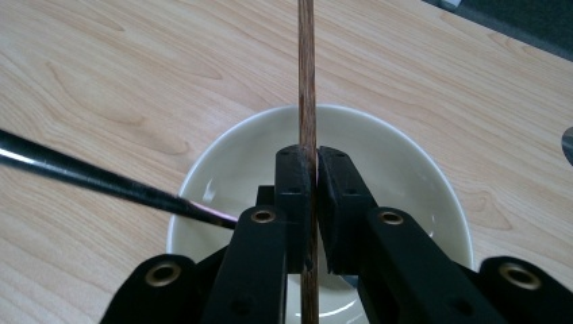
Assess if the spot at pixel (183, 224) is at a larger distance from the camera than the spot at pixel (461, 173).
nope

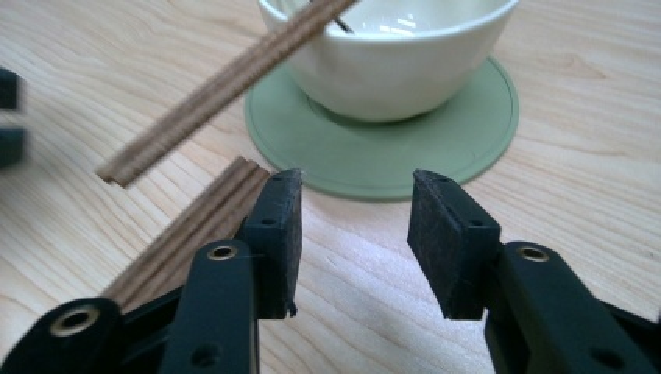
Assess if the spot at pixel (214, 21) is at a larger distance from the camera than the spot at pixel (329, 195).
yep

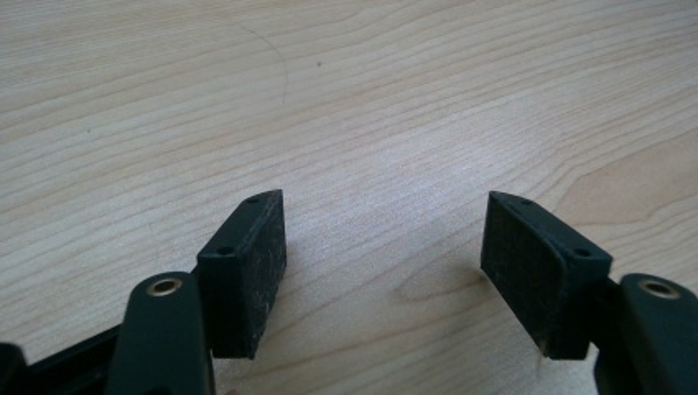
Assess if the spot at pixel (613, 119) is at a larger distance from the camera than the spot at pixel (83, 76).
yep

